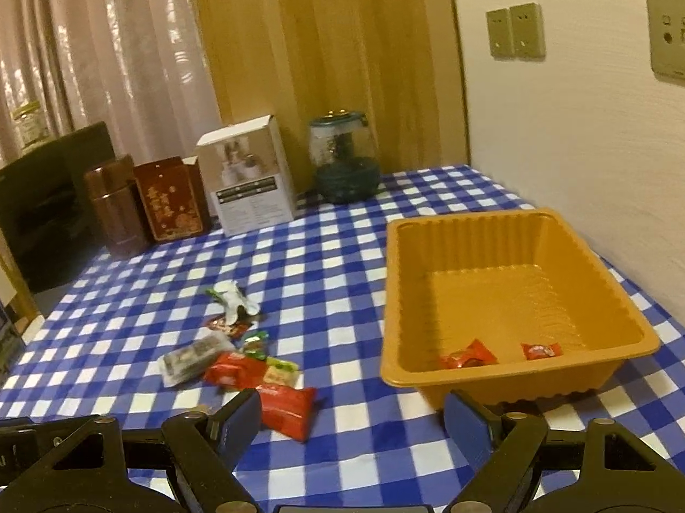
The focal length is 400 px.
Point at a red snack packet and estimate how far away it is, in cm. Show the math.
Position in the image: (287, 409)
Edge pixels: (282, 433), (286, 386)
Apparent span = sqrt((286 - 282)^2 + (433 - 386)^2) = 47 px
Physical span ≈ 3.9 cm
Depth = focal length * physical span / apparent span = 400 * 3.9 / 47 = 33.2 cm
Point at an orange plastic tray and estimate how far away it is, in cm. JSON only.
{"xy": [507, 278], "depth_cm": 44.7}
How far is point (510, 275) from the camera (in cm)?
45.2
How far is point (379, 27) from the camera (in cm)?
65.3
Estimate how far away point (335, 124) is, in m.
0.65
